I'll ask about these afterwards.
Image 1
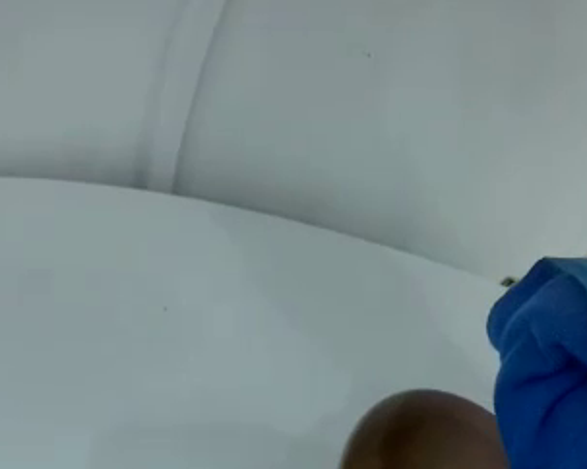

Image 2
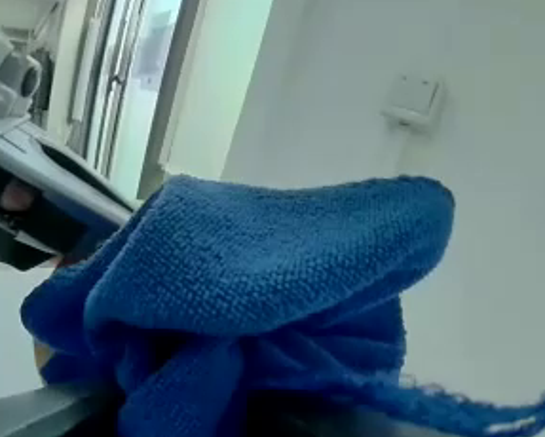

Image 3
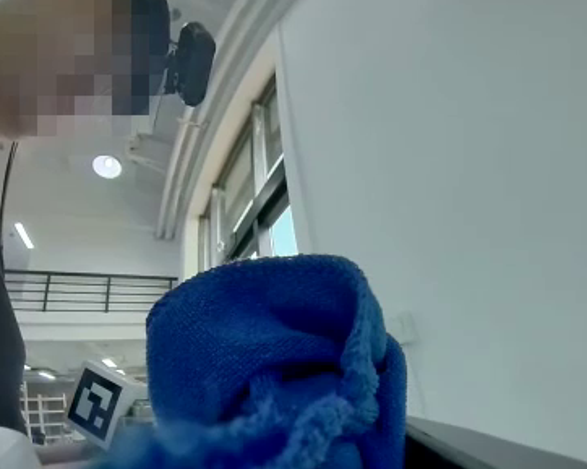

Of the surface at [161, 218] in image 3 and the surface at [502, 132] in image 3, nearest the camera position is the surface at [502, 132] in image 3.
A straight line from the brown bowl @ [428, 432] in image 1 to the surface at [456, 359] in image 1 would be 7.9 inches long.
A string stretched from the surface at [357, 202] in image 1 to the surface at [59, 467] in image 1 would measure 18.0 inches.
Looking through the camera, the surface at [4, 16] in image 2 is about 109.1 inches away.
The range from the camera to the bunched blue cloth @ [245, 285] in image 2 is 2.5 inches.
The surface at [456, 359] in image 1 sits 10.7 inches from the camera.
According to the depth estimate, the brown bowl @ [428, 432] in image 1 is 4.3 inches from the camera.
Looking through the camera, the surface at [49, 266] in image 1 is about 7.1 inches away.
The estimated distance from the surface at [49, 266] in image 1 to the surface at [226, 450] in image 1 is 7.0 inches.
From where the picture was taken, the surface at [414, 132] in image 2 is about 18.7 inches away.
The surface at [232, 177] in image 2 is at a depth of 28.0 inches.
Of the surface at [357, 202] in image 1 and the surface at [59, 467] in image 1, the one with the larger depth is the surface at [357, 202] in image 1.
